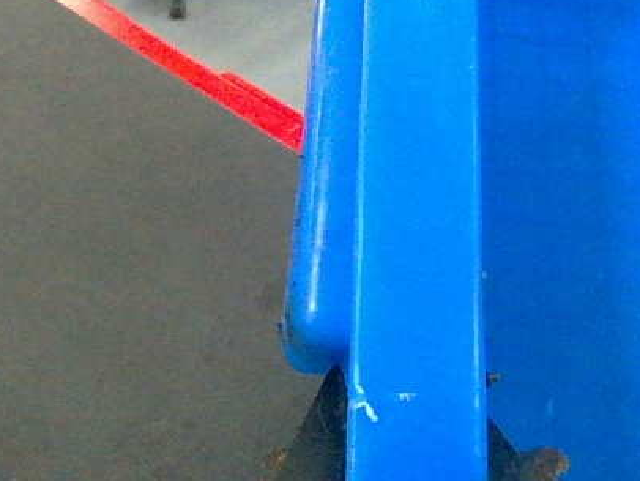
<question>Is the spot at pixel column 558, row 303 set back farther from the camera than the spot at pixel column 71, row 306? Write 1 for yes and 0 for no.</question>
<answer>0</answer>
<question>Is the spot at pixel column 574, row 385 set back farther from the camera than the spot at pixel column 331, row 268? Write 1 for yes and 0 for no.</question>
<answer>1</answer>
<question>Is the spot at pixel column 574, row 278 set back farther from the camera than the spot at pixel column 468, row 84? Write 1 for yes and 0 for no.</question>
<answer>1</answer>
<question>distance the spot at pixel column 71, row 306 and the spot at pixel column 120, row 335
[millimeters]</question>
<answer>It comes to 39 mm.</answer>
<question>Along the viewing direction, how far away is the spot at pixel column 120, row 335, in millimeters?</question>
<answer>I'd estimate 373 mm.</answer>
